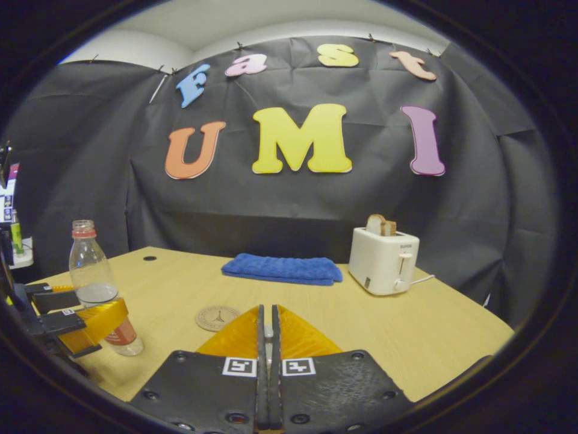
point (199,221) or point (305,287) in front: point (305,287)
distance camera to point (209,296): 15.4 in
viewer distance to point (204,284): 17.9 in
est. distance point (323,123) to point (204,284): 28.2 in
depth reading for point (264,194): 27.2 in
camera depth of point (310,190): 26.0 in
